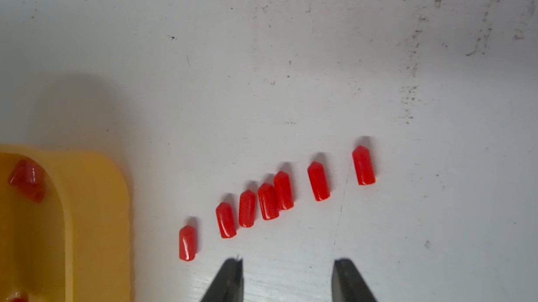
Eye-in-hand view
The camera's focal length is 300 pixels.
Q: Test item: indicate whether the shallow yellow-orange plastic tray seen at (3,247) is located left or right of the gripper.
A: Left
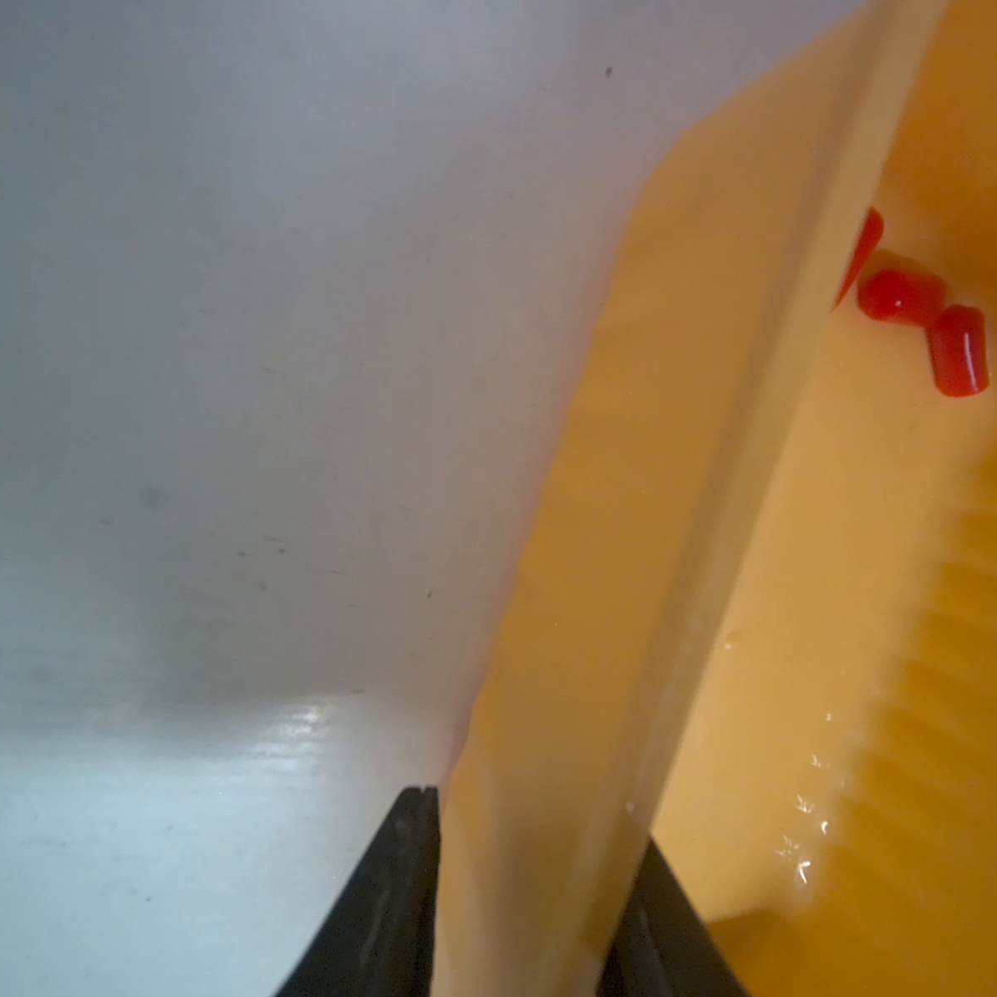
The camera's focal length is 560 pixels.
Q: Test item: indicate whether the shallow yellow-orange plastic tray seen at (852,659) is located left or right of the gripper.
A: Right
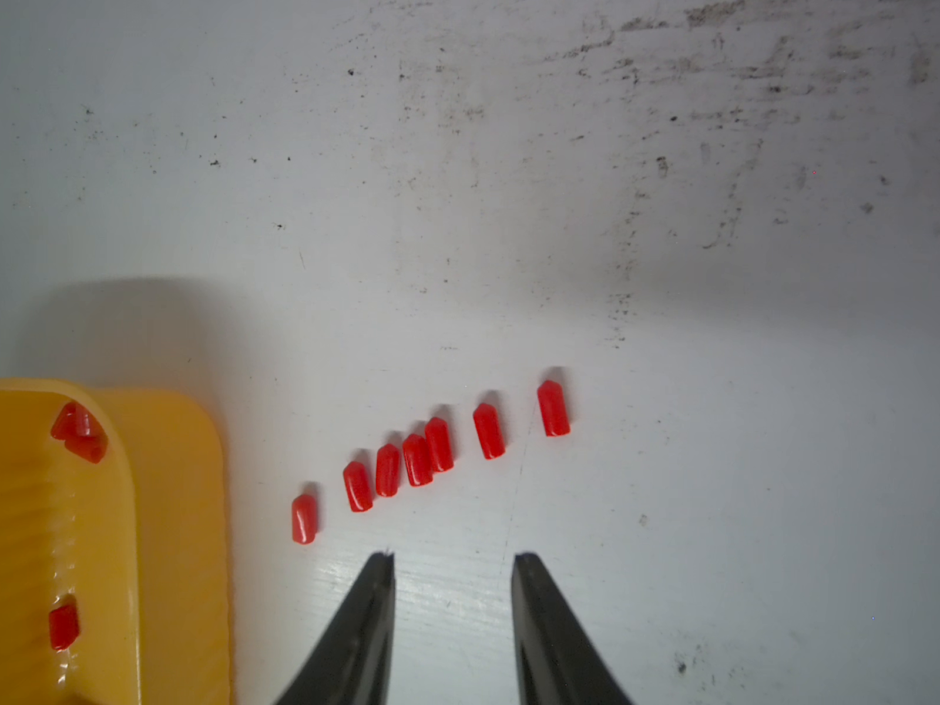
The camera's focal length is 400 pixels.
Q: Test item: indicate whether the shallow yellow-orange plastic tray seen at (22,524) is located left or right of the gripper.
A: Left
